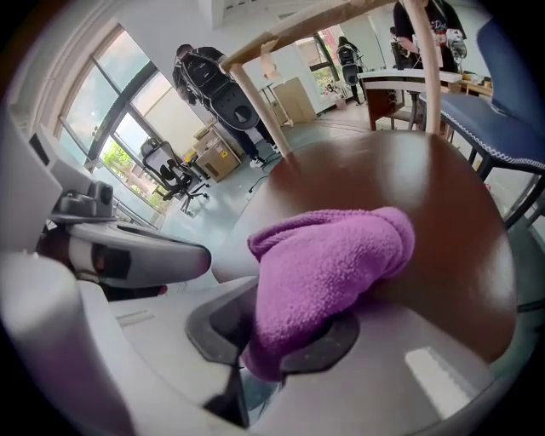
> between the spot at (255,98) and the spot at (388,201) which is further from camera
the spot at (255,98)
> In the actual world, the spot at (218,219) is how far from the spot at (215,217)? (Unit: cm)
8.8cm
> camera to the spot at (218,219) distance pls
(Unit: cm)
119.6cm
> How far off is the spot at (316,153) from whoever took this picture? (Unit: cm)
23.7cm
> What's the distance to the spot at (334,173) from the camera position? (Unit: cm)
18.1cm
